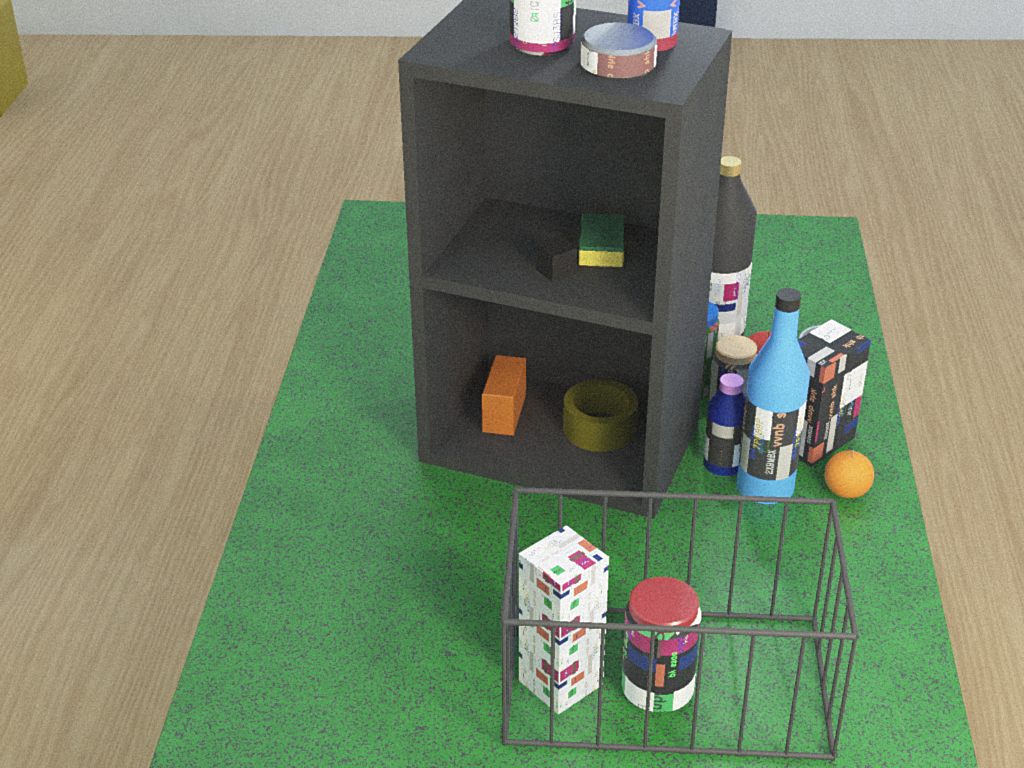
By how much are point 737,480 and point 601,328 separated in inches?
11.11

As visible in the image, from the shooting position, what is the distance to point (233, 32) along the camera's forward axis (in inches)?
188.31

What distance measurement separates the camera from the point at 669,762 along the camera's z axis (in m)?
1.629

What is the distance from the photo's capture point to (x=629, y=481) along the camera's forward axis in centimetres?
198.7

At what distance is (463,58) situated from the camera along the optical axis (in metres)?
1.713

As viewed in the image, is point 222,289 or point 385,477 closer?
point 385,477

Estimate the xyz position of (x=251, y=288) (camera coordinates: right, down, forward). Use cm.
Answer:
(-61.6, -22.6, 356.8)

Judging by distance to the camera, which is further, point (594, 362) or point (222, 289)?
point (222, 289)

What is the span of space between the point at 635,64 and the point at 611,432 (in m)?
0.554

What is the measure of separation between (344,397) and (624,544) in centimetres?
49.7

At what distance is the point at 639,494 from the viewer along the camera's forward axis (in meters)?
1.700

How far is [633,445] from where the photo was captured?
6.721 feet

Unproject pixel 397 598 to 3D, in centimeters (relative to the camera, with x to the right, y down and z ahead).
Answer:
(-13.9, 26.1, 183.5)

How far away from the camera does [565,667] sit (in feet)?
5.408

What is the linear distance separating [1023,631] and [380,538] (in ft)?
4.291

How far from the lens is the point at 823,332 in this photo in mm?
2006

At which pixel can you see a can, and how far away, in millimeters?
[618,51], 1644 millimeters

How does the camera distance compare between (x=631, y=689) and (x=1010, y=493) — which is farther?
(x=1010, y=493)
